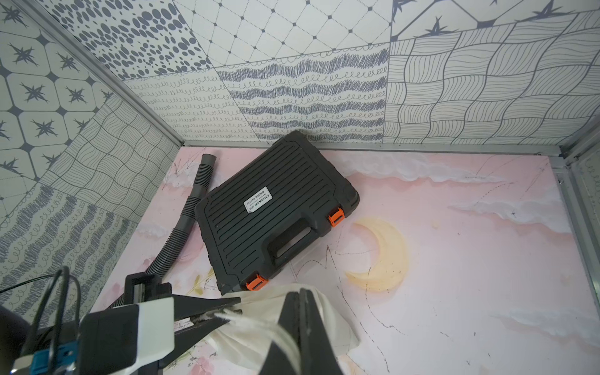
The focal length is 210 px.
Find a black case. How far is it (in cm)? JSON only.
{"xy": [309, 189], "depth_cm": 50.3}
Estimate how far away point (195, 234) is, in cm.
63.2
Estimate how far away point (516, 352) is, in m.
0.341
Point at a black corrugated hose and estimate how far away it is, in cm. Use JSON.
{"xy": [161, 264], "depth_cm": 57.3}
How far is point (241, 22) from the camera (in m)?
0.420
